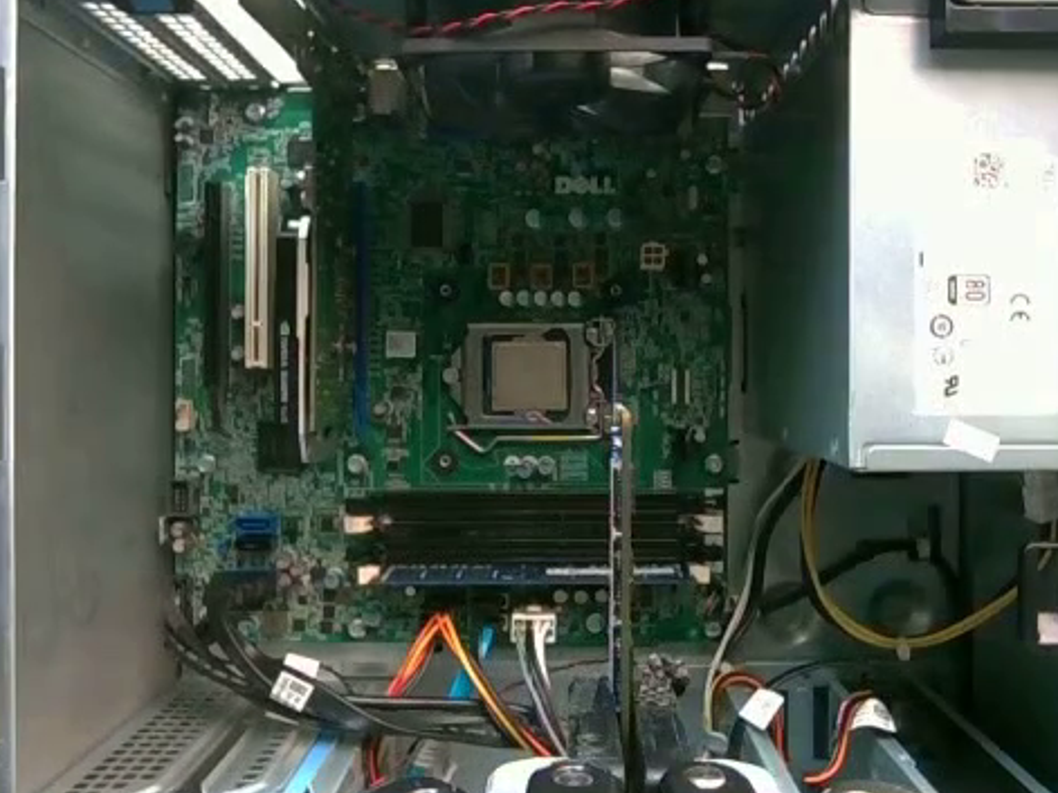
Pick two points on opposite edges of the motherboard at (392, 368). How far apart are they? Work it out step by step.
True size ≈ 24.3 cm
Endpoints: (177, 361), (729, 379)
Size in pixels = √((729 − 177)² + (379 − 361)²) = 552 px
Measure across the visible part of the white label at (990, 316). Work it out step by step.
True size ≈ 7.7 cm
Endpoints: (990, 144), (990, 414)
Size in pixels = 414 − 144 = 270 px
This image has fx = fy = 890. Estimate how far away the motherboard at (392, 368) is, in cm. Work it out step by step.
Depth = focal length × true size / size in pixels = 890 × 24.3 / 552 = 39.2 cm
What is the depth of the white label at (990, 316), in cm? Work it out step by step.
Depth = focal length × true size / size in pixels = 890 × 7.7 / 270 = 25.4 cm
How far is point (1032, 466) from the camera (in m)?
0.251
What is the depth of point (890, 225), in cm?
25.1
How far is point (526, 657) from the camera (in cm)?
35.7
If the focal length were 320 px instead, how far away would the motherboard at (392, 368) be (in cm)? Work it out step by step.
Depth = focal length × true size / size in pixels = 320 × 24.3 / 552 = 14.1 cm
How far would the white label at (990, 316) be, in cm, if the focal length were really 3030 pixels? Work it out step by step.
Depth = focal length × true size / size in pixels = 3030 × 7.7 / 270 = 86.4 cm
